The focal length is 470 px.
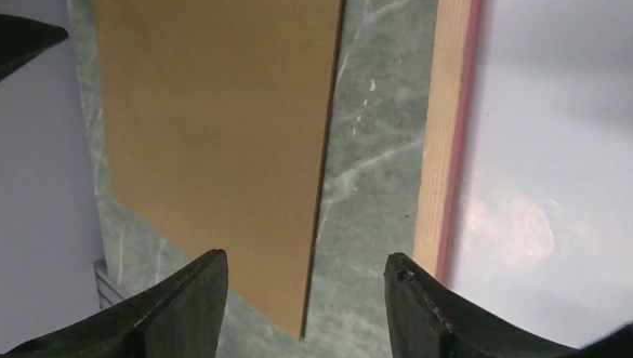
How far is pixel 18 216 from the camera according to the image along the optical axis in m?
0.55

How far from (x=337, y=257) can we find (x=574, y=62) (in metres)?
0.18

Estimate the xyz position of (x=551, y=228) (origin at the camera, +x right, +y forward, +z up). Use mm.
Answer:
(108, 213, -23)

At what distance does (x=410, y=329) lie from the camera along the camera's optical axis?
0.10 metres

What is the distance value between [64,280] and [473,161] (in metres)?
0.58

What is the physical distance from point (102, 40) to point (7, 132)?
0.527ft

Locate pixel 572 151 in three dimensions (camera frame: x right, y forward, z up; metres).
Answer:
(0.110, 0.199, 0.011)

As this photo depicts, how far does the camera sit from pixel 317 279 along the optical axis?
1.099 feet

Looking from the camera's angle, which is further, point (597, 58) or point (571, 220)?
point (571, 220)

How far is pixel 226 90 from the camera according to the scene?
351 millimetres

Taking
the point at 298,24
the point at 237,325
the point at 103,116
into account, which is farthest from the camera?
the point at 103,116

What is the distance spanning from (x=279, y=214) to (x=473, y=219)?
0.15m

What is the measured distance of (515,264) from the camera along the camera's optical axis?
0.750 ft

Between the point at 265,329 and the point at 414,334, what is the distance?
0.32 metres

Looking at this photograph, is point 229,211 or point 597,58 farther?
point 229,211

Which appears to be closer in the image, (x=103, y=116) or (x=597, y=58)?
(x=597, y=58)

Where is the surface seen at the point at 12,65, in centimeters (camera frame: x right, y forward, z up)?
(-26.8, 42.0, 10.0)

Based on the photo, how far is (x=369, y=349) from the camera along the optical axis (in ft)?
1.03

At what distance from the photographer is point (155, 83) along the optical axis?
41.9cm

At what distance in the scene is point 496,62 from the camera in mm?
213

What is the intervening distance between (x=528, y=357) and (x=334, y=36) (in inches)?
9.14

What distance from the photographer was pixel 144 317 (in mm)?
88

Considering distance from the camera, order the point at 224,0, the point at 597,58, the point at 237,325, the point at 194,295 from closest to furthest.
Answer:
the point at 194,295
the point at 597,58
the point at 224,0
the point at 237,325
